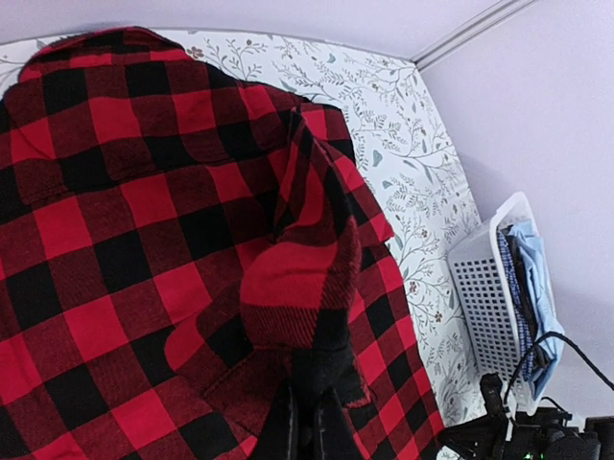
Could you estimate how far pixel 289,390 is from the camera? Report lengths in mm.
around 83 mm

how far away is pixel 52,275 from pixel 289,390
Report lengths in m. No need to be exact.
around 0.21 m

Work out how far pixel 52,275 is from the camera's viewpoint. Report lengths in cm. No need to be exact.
around 19 cm

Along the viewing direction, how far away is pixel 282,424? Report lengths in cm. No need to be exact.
around 7 cm

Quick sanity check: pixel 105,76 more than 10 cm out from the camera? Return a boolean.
true

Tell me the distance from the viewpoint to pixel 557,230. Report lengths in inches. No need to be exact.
around 21 in

